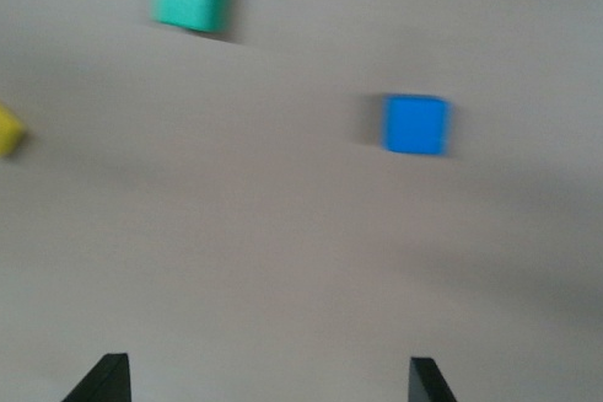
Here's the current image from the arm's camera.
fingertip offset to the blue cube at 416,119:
11.2 cm to the right, then 9.6 cm up, then 27.3 cm forward.
